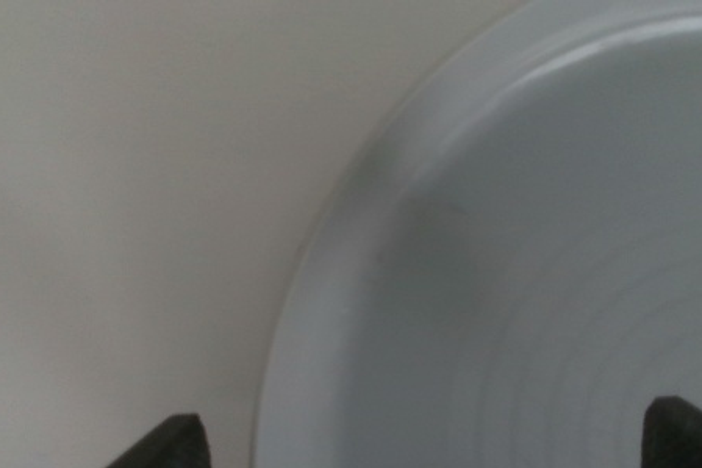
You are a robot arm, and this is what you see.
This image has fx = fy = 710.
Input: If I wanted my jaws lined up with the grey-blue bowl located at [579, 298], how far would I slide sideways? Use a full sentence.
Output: The arm's lateral step to align the jaws with the grey-blue bowl located at [579, 298] is 33 mm to the right.
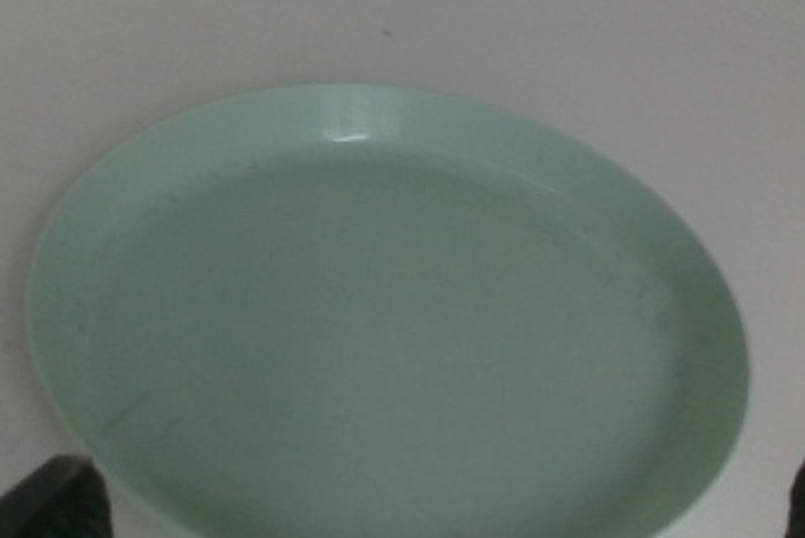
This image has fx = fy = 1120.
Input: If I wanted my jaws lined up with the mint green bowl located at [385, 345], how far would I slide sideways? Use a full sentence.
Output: The arm's lateral step to align the jaws with the mint green bowl located at [385, 345] is 11 mm to the left.
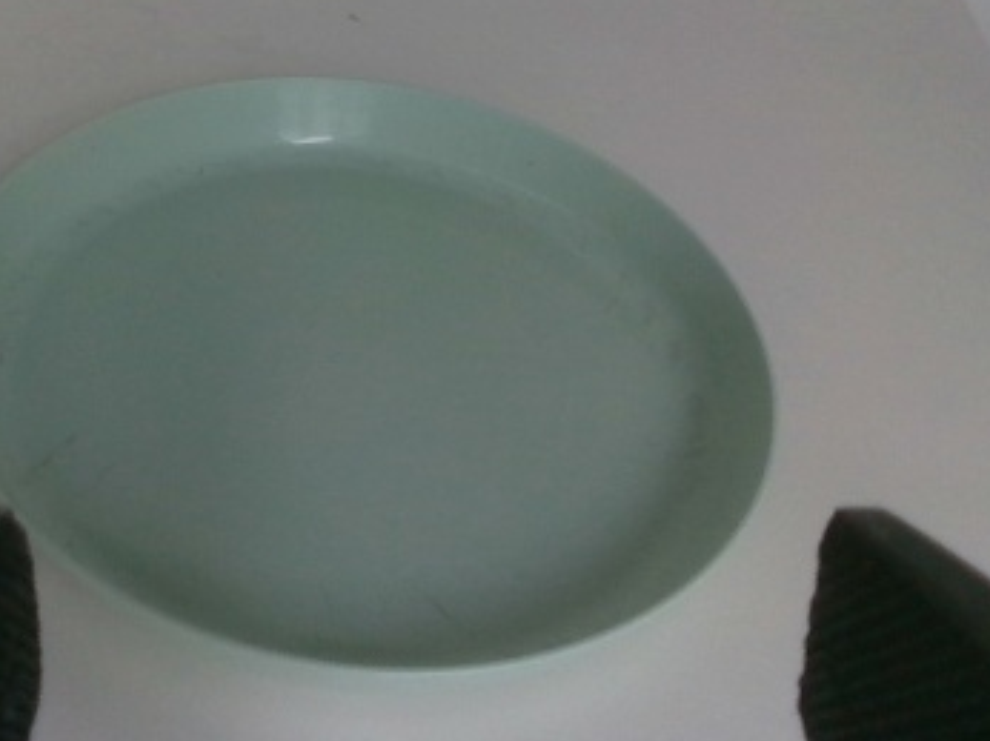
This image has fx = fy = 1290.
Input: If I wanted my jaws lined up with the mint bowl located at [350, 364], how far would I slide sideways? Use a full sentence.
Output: The arm's lateral step to align the jaws with the mint bowl located at [350, 364] is 11 mm to the left.
